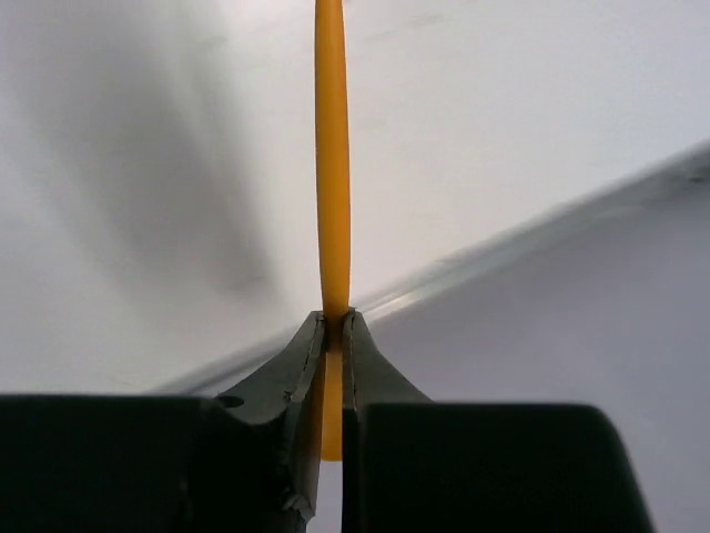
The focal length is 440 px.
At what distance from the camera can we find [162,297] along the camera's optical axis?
0.28 m

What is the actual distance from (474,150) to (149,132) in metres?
0.20

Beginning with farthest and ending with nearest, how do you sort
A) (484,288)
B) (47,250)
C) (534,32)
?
1. (484,288)
2. (534,32)
3. (47,250)

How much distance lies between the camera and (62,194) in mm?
224

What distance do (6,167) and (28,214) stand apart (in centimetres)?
2.6

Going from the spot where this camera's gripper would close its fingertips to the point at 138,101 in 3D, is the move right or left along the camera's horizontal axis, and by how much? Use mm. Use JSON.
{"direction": "left", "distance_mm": 100}

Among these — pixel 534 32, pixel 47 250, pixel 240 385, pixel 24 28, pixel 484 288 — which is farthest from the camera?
pixel 484 288

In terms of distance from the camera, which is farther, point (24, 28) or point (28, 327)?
point (28, 327)

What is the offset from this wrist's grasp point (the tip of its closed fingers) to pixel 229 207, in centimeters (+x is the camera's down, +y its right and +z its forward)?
(-5.6, -6.9, 10.8)

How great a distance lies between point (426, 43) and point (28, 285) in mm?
263

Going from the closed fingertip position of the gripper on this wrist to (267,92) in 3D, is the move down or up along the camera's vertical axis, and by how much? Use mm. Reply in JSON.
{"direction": "up", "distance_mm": 112}

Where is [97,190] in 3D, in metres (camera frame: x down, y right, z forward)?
(-0.044, -0.137, 0.228)

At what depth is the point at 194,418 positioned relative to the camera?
36mm

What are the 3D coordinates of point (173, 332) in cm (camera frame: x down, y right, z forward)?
(4.0, -12.4, 29.5)

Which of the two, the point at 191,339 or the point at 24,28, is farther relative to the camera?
the point at 191,339

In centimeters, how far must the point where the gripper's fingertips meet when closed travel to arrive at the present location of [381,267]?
17.7

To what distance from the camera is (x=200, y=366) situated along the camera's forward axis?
32.2 cm

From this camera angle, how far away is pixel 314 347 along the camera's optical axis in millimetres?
108

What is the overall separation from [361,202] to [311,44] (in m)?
0.10

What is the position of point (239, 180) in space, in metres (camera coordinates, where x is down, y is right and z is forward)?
(-0.053, -0.067, 0.250)

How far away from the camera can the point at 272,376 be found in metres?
0.09

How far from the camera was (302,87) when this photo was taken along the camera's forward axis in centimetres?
23.3

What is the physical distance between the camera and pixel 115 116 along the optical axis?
0.693 feet

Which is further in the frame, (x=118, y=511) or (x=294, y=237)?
(x=294, y=237)

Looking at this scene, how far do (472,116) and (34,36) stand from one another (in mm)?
231

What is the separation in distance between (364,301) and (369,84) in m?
0.16

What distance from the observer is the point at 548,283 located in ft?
1.27
